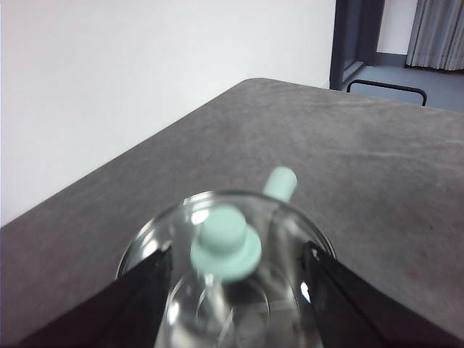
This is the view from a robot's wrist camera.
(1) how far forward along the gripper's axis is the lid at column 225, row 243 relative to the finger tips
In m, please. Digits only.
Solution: 0.082
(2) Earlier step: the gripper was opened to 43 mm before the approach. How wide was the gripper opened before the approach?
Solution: The gripper was opened to 43 mm.
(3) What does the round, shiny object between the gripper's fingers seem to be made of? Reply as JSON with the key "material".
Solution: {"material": "metal"}
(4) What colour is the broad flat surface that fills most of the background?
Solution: Dark grey
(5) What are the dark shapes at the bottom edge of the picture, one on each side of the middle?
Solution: They are the fingers of the gripper.
